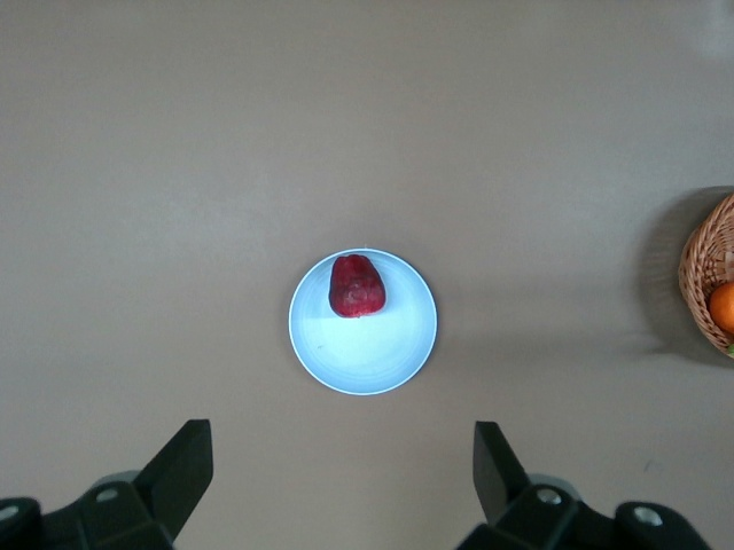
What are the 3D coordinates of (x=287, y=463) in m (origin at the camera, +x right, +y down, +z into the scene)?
(-0.120, 0.264, 0.637)

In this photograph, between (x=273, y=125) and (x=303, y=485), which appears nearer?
(x=273, y=125)

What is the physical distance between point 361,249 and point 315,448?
293 millimetres

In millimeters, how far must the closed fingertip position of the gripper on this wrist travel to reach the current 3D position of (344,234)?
465

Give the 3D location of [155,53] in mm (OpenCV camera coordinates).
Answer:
(-290, -306, 593)

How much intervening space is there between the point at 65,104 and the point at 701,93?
33.97 inches

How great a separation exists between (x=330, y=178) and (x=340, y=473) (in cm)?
41.9

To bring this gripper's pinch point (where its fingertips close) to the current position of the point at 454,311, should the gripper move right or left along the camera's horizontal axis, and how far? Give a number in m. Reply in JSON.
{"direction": "right", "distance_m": 0.128}

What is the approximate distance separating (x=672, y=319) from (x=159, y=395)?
0.73 m

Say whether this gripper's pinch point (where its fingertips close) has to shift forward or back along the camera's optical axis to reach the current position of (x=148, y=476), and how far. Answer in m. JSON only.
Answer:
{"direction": "back", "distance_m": 0.048}

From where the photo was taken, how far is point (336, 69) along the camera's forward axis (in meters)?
0.59

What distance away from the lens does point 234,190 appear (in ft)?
1.99

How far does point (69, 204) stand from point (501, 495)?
27.00 inches

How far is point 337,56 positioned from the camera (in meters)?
0.59

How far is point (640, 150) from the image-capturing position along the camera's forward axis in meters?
0.60

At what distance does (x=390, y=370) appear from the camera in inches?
24.20

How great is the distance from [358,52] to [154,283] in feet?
1.39

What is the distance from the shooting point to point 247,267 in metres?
0.61

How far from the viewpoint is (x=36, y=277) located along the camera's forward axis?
61.6 cm

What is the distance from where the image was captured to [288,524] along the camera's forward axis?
0.64 metres

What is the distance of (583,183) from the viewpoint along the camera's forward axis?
607 millimetres

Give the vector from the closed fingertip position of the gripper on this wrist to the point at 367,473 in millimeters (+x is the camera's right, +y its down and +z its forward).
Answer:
(6, 217, 473)

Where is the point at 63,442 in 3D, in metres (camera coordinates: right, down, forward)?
(-0.442, 0.235, 0.634)
